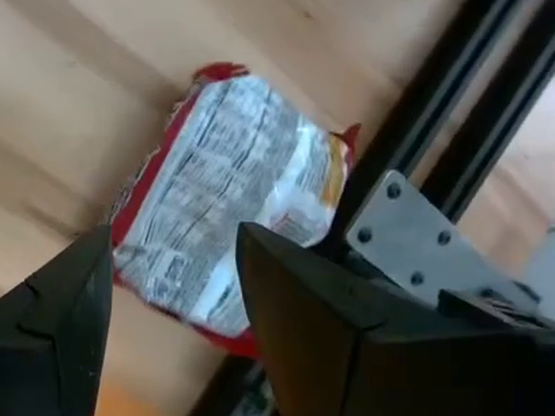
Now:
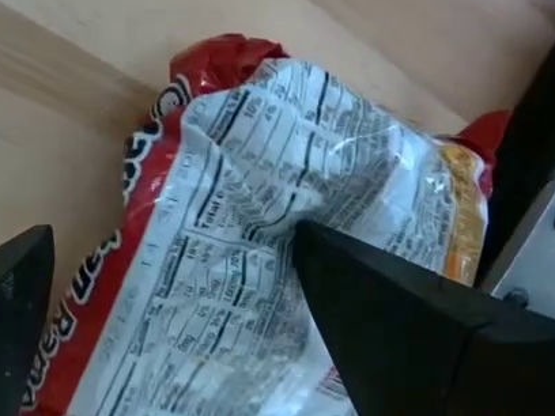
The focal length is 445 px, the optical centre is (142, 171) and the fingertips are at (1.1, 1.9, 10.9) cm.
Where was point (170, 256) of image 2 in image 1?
[182, 158]
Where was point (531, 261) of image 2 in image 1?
[374, 213]
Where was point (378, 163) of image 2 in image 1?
[294, 131]
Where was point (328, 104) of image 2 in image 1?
[272, 98]
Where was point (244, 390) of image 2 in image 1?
[213, 245]
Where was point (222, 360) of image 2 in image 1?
[205, 223]
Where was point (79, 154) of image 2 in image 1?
[137, 114]
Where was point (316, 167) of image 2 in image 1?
[266, 124]
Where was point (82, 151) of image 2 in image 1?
[139, 113]
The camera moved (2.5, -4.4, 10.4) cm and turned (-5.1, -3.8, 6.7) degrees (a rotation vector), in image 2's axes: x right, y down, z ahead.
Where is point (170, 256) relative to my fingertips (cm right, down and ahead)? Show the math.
In image 1: (182, 158)
Lens distortion: small
Without the rotation = (182, 158) rotated by (5.1, 3.8, -6.7) degrees = (208, 112)
Shift in y = 112 - 256 = -144 px
Pixels from centre = 112 - 171 = -59 px
Depth = (focal length * move down - pixels from centre * move ahead) / shift = (445 * (-4.4) - (-59) * 10.4) / (-144) = (-1958 - (-613.6)) / (-144) = -1344.4 / (-144) = 9.3 cm
Right of the camera = (x - centre x) * depth / focal length = (170 - 142) * 9.3 / 445 = 0.6 cm
Down from the camera = (y - centre y) * depth / focal length = (256 - 171) * 9.3 / 445 = 1.8 cm
Offset = (right, down, depth) - fingertips = (0.6, 1.8, 9.3) - (1.1, 1.9, 10.9) = (-0.5, -0.1, -1.6) cm
Between the fingers? yes
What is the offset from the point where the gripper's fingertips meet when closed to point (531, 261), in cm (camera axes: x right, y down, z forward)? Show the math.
In image 1: (374, 213)
Lens distortion: small
Without the rotation = (374, 213) rotated by (5.1, 3.8, -6.7) degrees = (414, 144)
Shift in x = 414 - 531 = -117 px
Pixels from centre = 414 - 142 = 272 px
Depth = (focal length * move right - pixels from centre * move ahead) / shift = (445 * 2.5 - 272 * 10.4) / (-117) = (1112.5 - 2828.8) / (-117) = -1716.3 / (-117) = 14.7 cm
Right of the camera ≈ 13.1 cm
Down from the camera ≈ 3.0 cm
Offset = (right, down, depth) - fingertips = (13.1, 3.0, 14.7) - (1.1, 1.9, 10.9) = (12.0, 1.1, 3.8) cm
Between the fingers? no
